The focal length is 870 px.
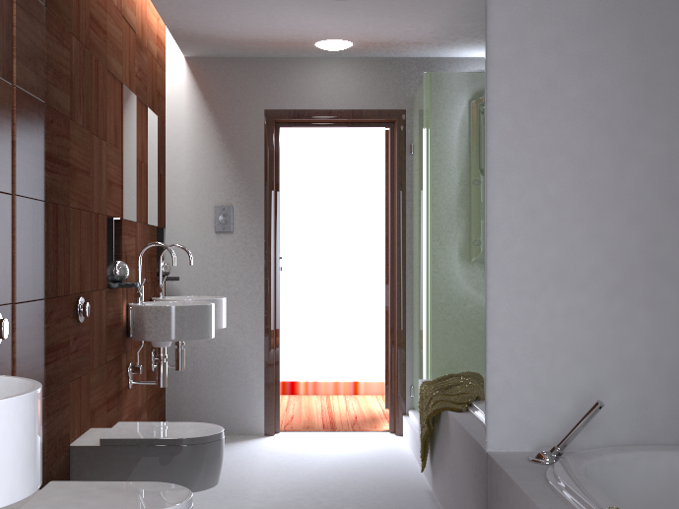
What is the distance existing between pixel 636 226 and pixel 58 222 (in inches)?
74.3

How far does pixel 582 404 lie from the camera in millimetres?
2897

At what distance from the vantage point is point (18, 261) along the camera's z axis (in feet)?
8.32

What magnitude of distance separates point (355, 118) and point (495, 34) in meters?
0.54

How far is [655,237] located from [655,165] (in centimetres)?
24

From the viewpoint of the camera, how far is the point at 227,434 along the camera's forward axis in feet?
9.29

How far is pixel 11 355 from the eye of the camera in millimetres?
2497

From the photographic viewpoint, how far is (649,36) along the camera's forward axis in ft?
9.55

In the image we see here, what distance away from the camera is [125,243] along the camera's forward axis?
282 centimetres

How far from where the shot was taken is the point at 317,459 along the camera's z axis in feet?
9.32

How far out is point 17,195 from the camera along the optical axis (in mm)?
2546

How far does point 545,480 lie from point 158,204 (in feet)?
4.80

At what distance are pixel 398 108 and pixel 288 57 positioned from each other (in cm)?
40

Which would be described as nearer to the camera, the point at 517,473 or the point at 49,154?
the point at 517,473

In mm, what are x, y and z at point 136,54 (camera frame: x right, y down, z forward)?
(-661, -651, 2824)

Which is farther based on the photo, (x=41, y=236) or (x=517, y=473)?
(x=41, y=236)

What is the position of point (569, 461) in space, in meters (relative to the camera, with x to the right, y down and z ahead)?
(0.68, 0.61, 2.61)

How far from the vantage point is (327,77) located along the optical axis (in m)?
2.85

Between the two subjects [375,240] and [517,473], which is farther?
[375,240]

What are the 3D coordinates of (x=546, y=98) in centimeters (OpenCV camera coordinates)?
(68, -51, 290)

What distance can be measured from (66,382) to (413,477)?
1.17m
